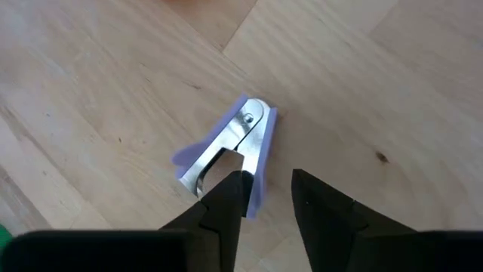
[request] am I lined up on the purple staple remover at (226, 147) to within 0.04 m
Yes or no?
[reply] yes
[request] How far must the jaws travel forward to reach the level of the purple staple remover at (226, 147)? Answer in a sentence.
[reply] Depth-wise, along the approach, the purple staple remover at (226, 147) lies in front of the fingers by 0.8 cm.
